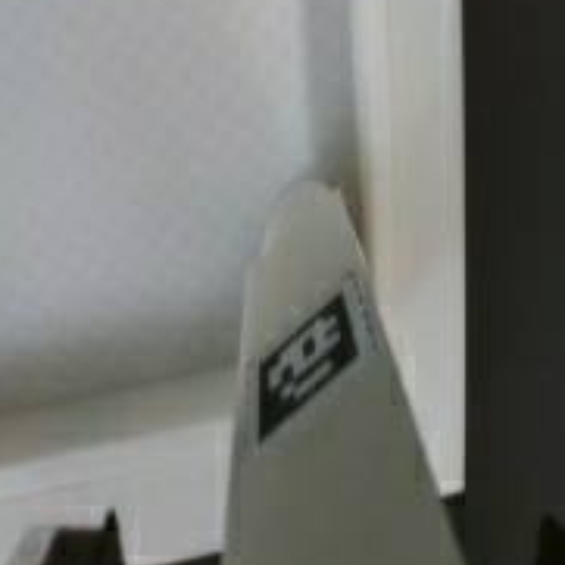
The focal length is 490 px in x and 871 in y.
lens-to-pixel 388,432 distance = 2.7 inches
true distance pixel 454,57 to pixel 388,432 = 3.7 inches
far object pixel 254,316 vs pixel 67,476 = pixel 67,476
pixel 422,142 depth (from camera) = 5.7 inches
